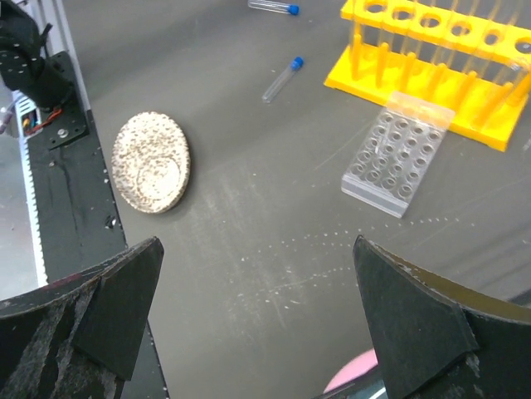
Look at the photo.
From the middle of the image, which direction, right or left, should a sideways sweep go so that it reaches the border having never met the round speckled plate at x=150, y=162?
Right
Suppose two copies of the round speckled plate at x=150, y=162 slid sideways at the same speed in opposite directions. Which way, right or left, is the one that exits the photo first going?
Left
